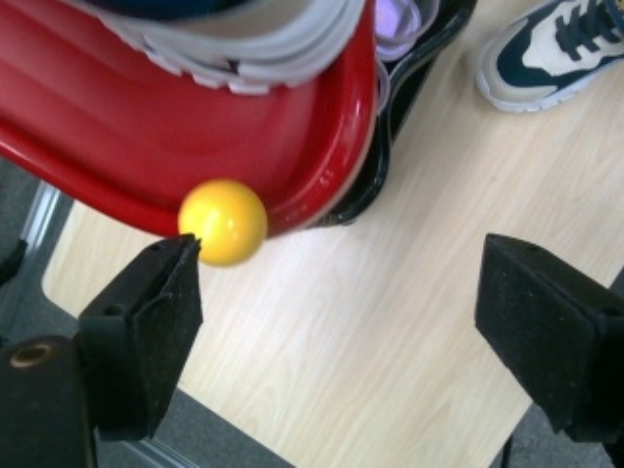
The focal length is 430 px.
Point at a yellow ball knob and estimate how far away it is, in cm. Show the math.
Location: (221, 223)
Endpoints: (193, 191), (255, 253)
Apparent size = sqrt((255 - 193)**2 + (253 - 191)**2) = 88 px
Physical size ~ 3.1 cm
Distance from the camera = focal length * physical size / apparent size = 430 * 3.1 / 88 = 15.1 cm
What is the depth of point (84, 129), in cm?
16.6
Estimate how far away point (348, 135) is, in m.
0.165
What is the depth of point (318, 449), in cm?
50.5
